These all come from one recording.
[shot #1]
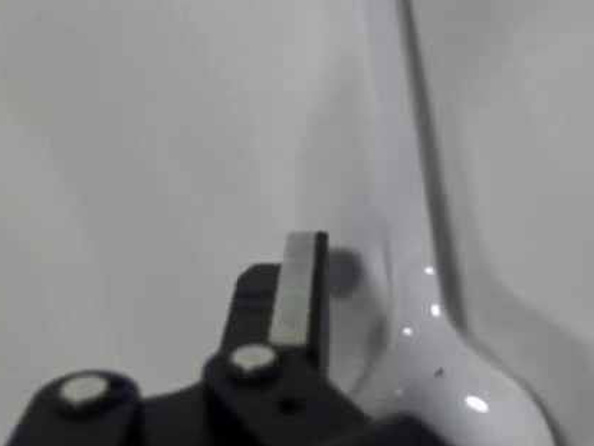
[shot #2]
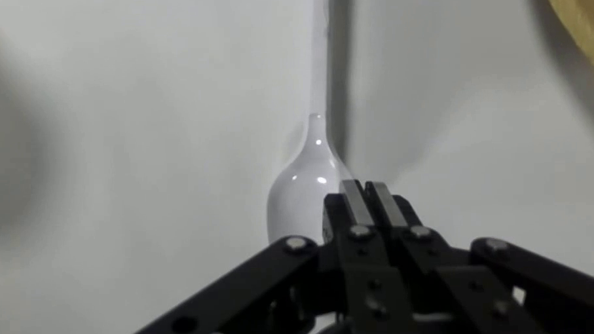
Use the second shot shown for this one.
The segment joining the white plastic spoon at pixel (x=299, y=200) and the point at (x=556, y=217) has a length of 10.0 cm.
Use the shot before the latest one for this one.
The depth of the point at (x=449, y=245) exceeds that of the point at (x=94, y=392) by 4.7 cm.
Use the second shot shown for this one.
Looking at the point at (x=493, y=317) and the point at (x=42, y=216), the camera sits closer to the point at (x=493, y=317).
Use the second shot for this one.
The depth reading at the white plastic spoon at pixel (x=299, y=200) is 18.0 cm.
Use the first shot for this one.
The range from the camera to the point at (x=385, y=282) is 16.3 cm.
